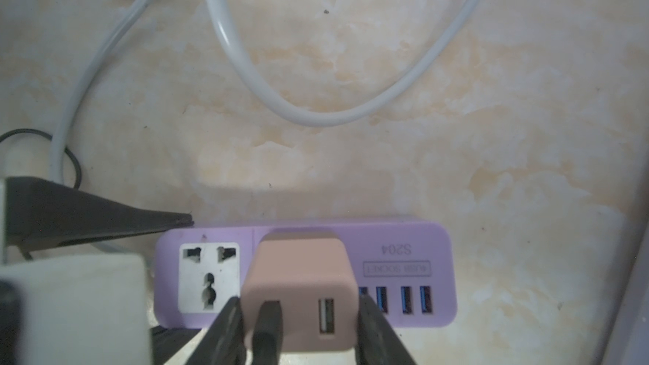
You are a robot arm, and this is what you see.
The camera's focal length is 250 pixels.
(1) If I nudge the plug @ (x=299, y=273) away from the short lilac rectangular power strip, which way does it travel in the photo, right or left?
Solution: Left.
(2) To narrow the gap between the short lilac rectangular power strip and the plug by nudging only the plug, which side of the plug do you touch, left or right, in the camera's view?
Solution: Left.
